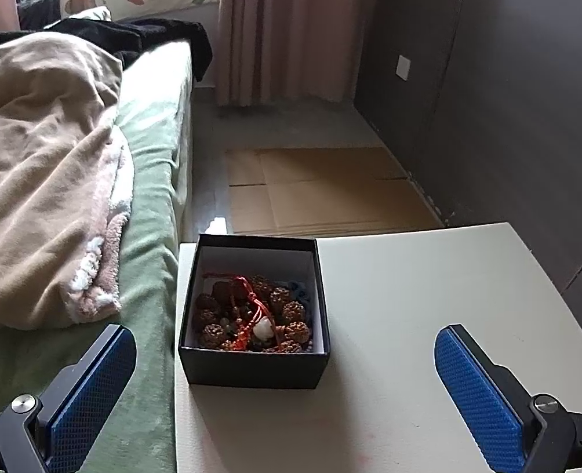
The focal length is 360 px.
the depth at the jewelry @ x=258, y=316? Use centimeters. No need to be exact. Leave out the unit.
26
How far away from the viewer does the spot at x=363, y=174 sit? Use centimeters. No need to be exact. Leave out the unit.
131
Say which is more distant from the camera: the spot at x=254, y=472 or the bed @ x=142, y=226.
bed @ x=142, y=226
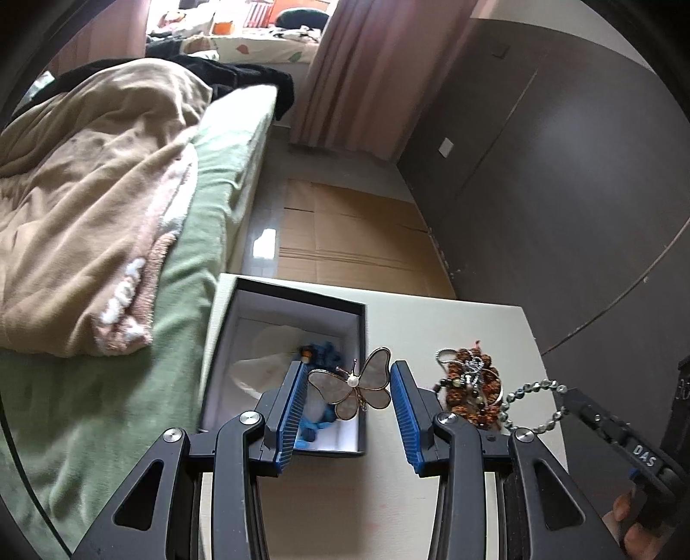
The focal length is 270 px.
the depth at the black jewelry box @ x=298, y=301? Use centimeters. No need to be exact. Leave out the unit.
20
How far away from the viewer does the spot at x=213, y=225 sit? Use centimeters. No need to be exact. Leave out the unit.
30
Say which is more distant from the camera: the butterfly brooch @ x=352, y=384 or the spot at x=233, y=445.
butterfly brooch @ x=352, y=384
